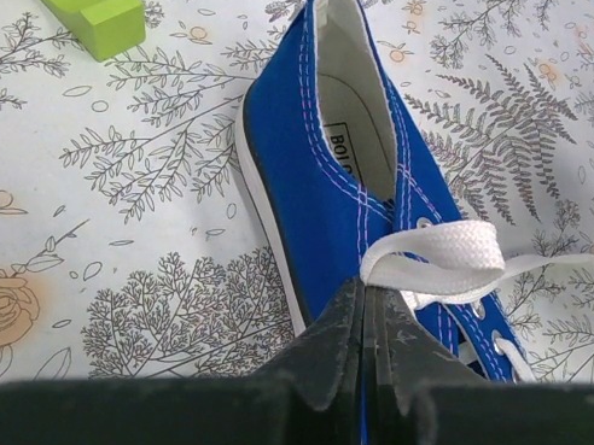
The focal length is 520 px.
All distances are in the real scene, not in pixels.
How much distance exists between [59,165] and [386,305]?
0.552 feet

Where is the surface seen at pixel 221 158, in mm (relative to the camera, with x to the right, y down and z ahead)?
(-33, -29, 245)

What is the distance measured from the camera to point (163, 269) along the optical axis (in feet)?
0.727

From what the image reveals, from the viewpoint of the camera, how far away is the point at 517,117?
0.972 ft

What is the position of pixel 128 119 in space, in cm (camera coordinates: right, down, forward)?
(-7.3, -4.5, 24.3)

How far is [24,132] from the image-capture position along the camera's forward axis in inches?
9.09

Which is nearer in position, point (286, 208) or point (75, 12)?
point (286, 208)

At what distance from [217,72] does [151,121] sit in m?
0.042

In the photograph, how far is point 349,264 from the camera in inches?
7.16

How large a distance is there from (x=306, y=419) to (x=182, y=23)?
0.849 ft

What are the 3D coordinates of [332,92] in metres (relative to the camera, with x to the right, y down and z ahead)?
(0.016, -0.056, 0.226)

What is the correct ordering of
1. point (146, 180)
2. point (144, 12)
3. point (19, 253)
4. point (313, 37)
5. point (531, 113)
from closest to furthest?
point (313, 37) → point (19, 253) → point (146, 180) → point (144, 12) → point (531, 113)

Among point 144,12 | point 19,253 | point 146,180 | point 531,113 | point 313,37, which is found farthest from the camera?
point 531,113

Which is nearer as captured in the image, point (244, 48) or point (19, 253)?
point (19, 253)

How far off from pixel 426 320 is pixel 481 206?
0.115 meters

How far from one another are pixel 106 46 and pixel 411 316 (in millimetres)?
199

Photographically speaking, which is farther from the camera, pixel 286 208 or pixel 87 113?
pixel 87 113

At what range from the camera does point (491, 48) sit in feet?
1.024

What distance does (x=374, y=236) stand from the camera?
0.592 feet

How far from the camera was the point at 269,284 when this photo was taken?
0.750 ft

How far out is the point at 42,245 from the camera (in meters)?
0.216

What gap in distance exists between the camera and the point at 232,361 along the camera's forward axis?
0.214m

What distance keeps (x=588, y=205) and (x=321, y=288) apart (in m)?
0.190
